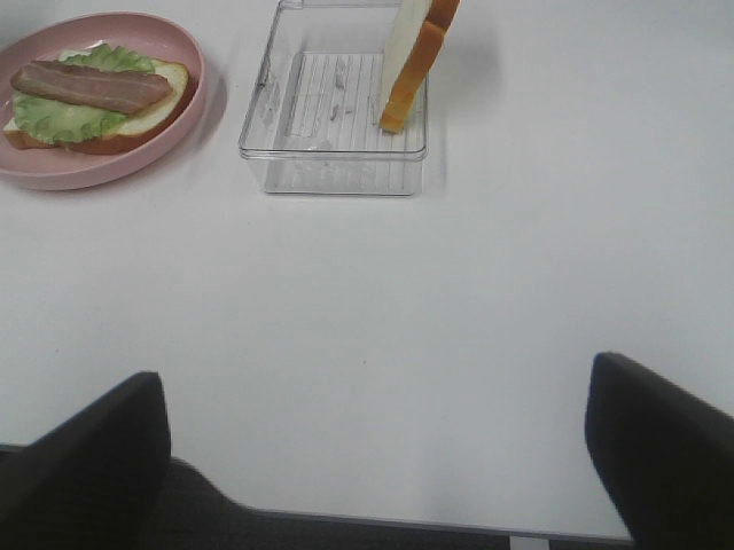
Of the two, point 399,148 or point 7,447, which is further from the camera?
point 399,148

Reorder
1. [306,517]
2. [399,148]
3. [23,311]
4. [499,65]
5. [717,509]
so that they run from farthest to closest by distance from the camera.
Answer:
[499,65] → [399,148] → [23,311] → [306,517] → [717,509]

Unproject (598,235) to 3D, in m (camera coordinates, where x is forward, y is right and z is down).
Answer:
(0.385, 0.155, -0.013)

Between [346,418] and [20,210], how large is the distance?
0.988ft

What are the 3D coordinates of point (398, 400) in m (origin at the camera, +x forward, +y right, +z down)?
(0.329, 0.018, 0.084)

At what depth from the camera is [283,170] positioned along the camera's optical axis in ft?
1.331

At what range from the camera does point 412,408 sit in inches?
12.84

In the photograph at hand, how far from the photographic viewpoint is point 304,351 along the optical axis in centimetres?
35.2

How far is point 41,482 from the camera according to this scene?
7.9 cm

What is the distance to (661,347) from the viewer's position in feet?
1.105

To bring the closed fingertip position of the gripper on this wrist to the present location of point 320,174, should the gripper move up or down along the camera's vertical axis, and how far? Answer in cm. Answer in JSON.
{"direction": "up", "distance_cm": 8.8}

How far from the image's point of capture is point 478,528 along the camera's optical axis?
0.290m

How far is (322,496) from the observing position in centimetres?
30.3

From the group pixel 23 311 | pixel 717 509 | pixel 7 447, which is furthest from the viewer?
pixel 23 311

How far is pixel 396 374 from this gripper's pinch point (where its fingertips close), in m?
0.222

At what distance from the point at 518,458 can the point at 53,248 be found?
1.120 feet

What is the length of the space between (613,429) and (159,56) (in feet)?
1.690

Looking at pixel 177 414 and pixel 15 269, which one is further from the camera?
pixel 15 269

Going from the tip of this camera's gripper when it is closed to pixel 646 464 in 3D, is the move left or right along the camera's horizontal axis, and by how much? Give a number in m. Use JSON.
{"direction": "right", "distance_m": 0.047}

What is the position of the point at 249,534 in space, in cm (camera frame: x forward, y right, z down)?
(29.5, -6.0, 14.3)

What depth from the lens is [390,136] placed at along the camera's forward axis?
1.487ft

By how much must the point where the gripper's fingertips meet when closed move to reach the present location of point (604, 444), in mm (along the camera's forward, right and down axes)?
(-7, 46, 6)

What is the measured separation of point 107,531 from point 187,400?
255 millimetres

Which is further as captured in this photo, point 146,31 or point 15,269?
point 146,31

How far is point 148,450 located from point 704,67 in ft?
1.707

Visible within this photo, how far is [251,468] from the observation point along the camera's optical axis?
0.314m

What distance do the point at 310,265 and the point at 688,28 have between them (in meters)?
0.397
